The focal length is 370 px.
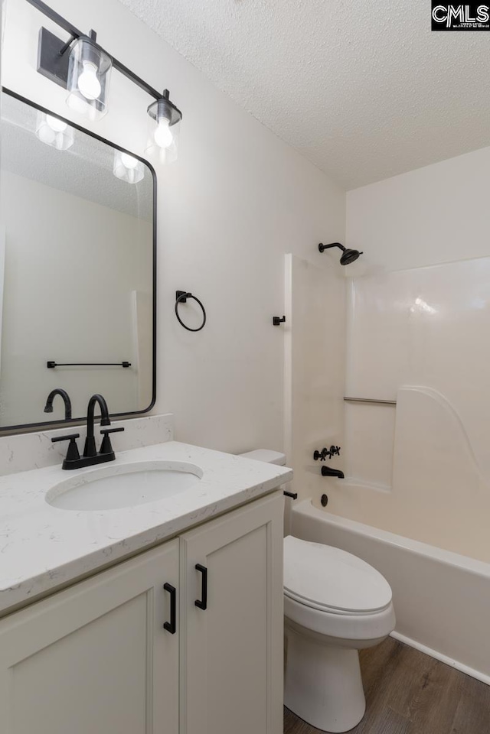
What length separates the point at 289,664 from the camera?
4.55ft

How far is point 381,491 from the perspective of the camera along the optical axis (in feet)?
7.72

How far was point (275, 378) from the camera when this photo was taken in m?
2.00

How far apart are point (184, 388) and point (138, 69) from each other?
1187mm

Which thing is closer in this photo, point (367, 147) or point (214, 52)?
point (214, 52)

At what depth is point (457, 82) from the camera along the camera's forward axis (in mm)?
1608

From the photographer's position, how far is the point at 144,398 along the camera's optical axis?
1345 millimetres

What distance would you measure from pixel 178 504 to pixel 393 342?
6.63ft

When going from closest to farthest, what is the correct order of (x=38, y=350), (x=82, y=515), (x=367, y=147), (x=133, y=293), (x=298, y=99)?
1. (x=82, y=515)
2. (x=38, y=350)
3. (x=133, y=293)
4. (x=298, y=99)
5. (x=367, y=147)

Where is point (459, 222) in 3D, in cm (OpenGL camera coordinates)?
(127, 86, -218)

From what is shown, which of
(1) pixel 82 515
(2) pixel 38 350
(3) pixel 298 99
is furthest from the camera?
(3) pixel 298 99

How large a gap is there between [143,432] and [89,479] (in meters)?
0.31

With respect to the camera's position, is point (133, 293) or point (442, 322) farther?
point (442, 322)

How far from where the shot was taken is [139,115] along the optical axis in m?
1.33

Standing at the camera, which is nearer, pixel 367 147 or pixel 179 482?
pixel 179 482

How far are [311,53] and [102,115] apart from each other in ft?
2.98

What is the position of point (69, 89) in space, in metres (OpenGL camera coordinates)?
(-0.51, 0.81, -1.07)

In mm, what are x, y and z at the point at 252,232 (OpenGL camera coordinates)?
(36, 674, -1839)

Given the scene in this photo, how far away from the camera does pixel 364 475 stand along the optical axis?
8.22ft

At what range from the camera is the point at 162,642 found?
727 millimetres

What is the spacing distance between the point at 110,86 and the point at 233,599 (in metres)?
1.61

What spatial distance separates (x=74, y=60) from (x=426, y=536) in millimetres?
2640

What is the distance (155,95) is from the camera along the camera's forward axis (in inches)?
50.0
